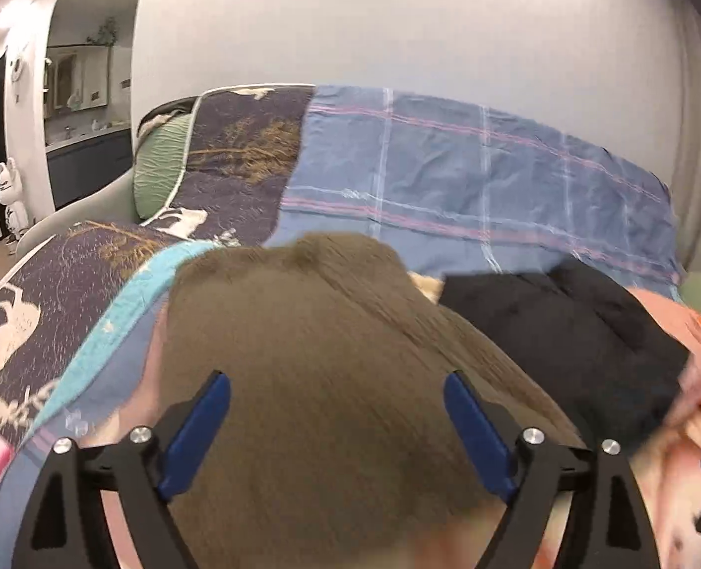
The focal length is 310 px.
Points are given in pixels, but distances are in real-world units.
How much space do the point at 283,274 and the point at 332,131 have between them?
0.728 m

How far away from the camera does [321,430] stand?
134 mm

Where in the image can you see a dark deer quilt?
(38, 299)

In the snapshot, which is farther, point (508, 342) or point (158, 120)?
point (158, 120)

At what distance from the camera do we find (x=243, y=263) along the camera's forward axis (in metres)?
0.267

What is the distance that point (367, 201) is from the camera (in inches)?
30.52

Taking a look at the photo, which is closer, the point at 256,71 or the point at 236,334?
the point at 236,334

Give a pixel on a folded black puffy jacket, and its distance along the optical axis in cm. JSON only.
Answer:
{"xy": [558, 333], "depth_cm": 23.6}

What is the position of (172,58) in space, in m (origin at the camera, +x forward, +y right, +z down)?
(0.874, -0.745, -0.985)

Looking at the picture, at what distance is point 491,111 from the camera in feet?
2.677

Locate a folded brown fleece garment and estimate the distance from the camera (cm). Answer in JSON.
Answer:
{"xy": [315, 372], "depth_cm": 15.2}

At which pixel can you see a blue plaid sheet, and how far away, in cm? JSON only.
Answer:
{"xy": [484, 174], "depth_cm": 81.0}

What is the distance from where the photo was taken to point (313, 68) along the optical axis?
0.878m

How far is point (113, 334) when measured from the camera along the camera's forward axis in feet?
0.987

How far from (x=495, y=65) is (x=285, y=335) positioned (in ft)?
3.841

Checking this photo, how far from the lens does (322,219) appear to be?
0.740 metres

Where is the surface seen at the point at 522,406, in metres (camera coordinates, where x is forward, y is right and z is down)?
(0.139, 0.095, 0.065)

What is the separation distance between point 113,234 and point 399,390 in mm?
582

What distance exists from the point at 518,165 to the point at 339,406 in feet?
3.161

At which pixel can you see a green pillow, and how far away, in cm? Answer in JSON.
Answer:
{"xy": [156, 159], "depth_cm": 89.8}

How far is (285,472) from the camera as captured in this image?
0.123 meters

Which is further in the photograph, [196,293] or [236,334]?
[196,293]
